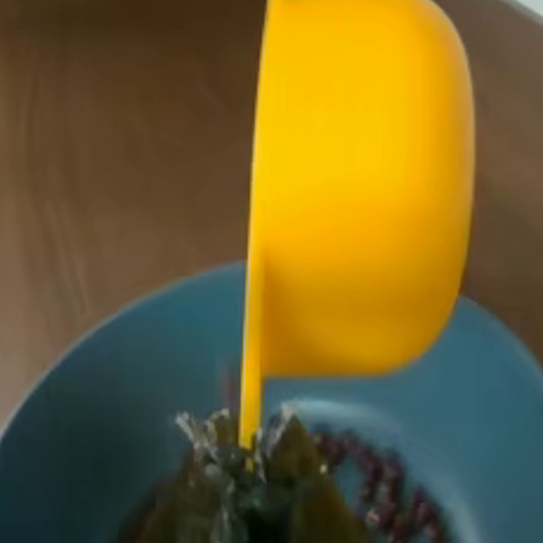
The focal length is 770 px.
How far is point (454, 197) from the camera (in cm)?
9.8
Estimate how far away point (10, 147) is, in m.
0.578
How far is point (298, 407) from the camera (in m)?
0.293
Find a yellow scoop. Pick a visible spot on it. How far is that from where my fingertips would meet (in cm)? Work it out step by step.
Where the fingertips would meet: at (260, 452), depth: about 9.5 cm
Yellow scoop: at (360, 206), depth: about 9.5 cm
Ahead = object depth - fingertip depth = 9.5 - 9.5 = 0.0 cm
Right of the fingertips: about 1.2 cm
Down from the fingertips: about -3.0 cm
Total distance = sqrt(ahead^2 + right^2 + down^2) = sqrt(0.0^2 + 1.2^2 + (-3.0)^2) = 3.2 cm
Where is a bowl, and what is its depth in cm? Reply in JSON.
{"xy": [470, 416], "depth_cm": 24.6}
